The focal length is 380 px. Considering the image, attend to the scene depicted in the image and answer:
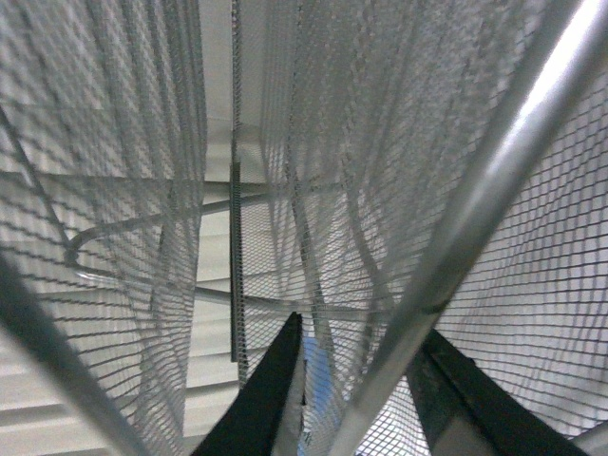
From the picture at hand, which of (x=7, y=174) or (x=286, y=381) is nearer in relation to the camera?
(x=286, y=381)

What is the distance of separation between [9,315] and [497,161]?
0.15 m

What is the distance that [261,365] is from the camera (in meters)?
0.08

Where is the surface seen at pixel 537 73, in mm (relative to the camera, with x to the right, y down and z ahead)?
(60, -41, 96)

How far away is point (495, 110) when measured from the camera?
10.7 centimetres

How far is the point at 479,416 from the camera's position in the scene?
0.216ft

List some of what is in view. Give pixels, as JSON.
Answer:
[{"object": "rack", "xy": [475, 218]}]

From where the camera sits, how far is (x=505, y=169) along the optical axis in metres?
0.10

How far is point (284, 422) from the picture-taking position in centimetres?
7.8

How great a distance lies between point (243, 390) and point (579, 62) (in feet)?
0.36

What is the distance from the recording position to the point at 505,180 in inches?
3.99

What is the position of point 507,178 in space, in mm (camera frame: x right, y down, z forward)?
(55, -15, 101)

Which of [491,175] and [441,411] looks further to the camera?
[491,175]

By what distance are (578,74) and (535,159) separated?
22 mm

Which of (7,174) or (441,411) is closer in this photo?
(441,411)

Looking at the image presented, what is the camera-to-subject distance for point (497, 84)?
12.2cm

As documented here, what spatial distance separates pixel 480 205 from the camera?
103 mm
